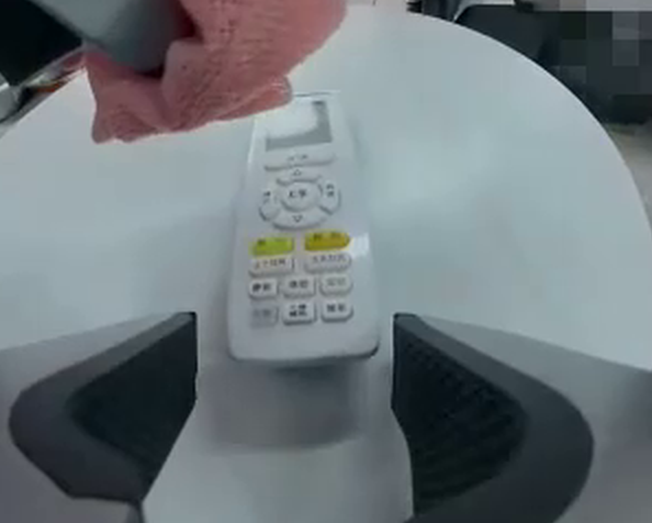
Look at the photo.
Q: Need the farther of the surface at (527, 165) and the surface at (282, 374) from the camera.
A: the surface at (527, 165)
Q: Now find how far the surface at (497, 14) is from the surface at (527, 165).
A: approx. 87.9 centimetres
Q: Tell me the distance between the camera and the surface at (312, 317).
A: approx. 10.4 centimetres
Q: Please report the distance between the lens and the surface at (497, 14).
A: approx. 67.9 centimetres
Q: How far off is the surface at (203, 229) from whoever took this picture?
A: approx. 14.9 centimetres
Q: Now determine: the surface at (501, 150) or the surface at (343, 339), which is farther from the camera?
A: the surface at (501, 150)
Q: Now find how far the surface at (203, 229) is from the surface at (501, 150).
A: approx. 15.6 centimetres
Q: I need the actual distance from the surface at (343, 339) to the surface at (282, 374), not the on-screen one.
A: approx. 3.1 centimetres
